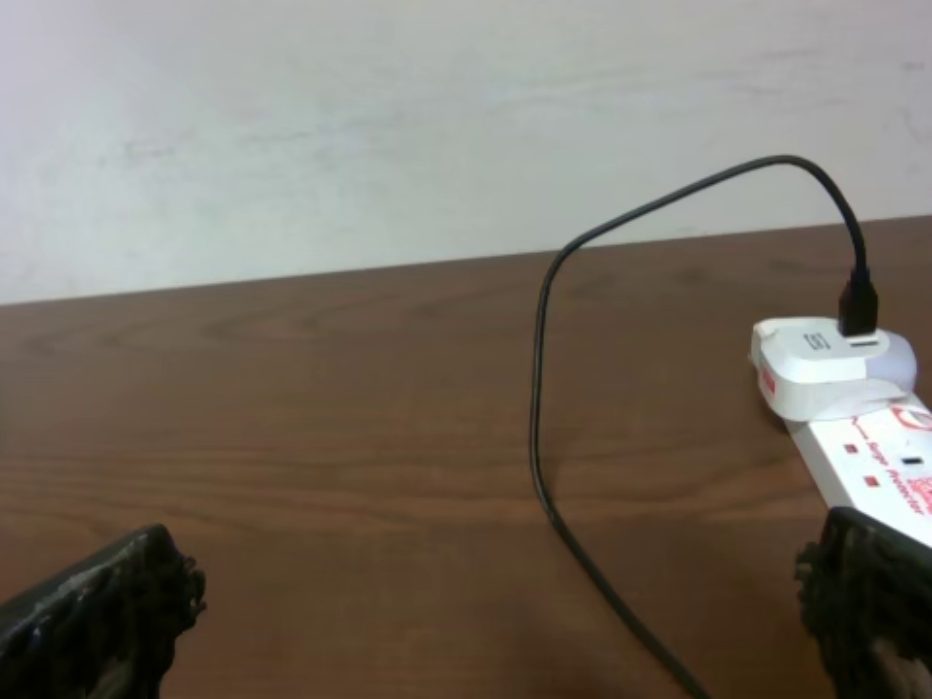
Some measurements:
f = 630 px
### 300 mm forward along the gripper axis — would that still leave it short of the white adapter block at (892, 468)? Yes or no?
no

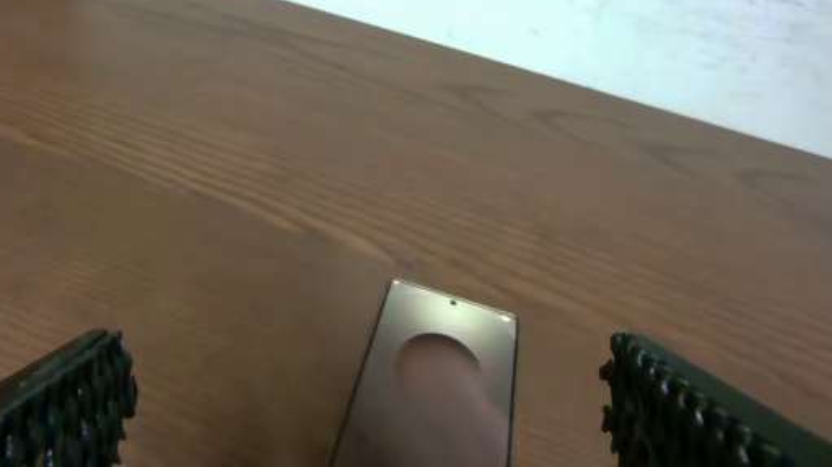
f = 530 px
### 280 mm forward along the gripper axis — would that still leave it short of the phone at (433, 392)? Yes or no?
no

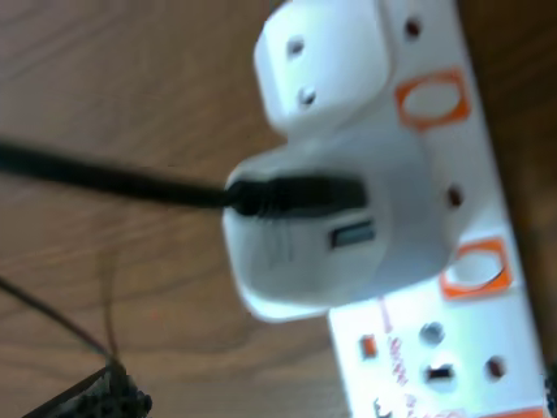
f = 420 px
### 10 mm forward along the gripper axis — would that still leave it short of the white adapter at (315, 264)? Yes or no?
yes

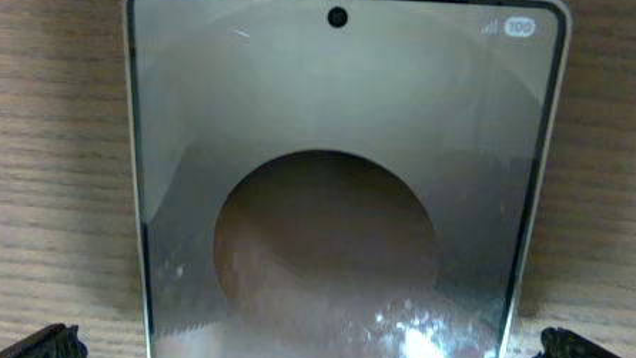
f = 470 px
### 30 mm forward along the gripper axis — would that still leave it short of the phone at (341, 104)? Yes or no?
no

